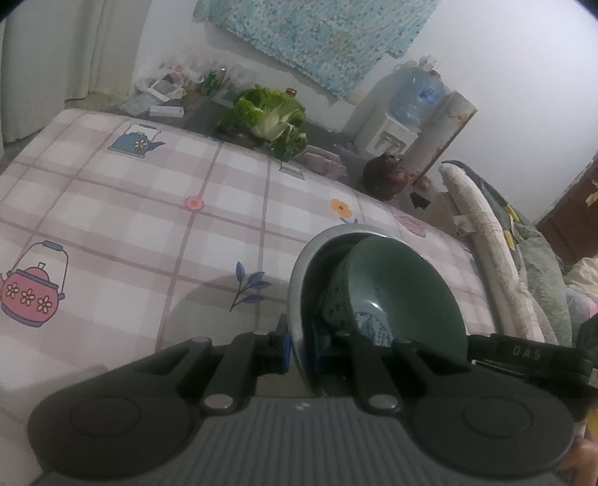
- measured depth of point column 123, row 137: 10.9 in
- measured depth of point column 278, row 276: 10.3 in
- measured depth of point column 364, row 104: 68.5 in
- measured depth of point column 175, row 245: 9.1 in
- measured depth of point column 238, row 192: 12.1 in
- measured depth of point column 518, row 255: 21.5 in
